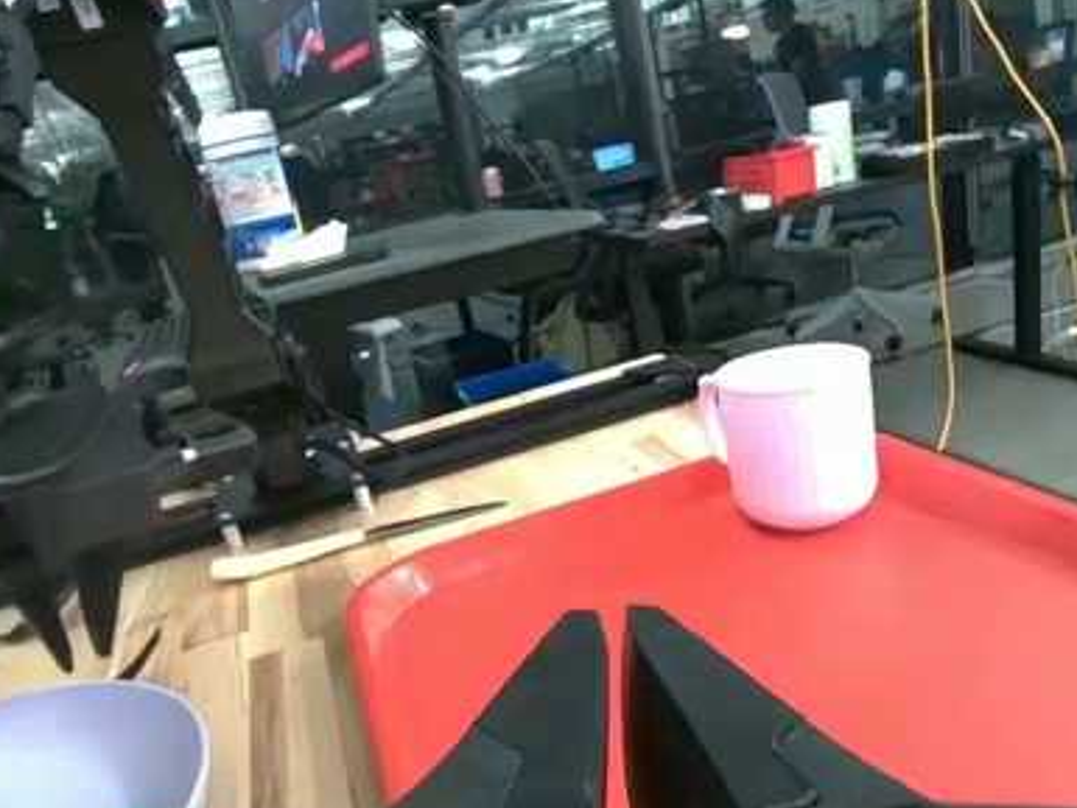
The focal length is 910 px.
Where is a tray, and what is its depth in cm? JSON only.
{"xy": [1042, 655], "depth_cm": 37.9}
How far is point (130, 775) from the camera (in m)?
0.436
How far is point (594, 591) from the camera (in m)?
0.515
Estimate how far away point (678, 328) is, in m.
3.653
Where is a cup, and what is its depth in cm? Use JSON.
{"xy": [787, 404], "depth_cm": 48.9}
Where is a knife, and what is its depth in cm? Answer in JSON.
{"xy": [253, 566], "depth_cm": 66.9}
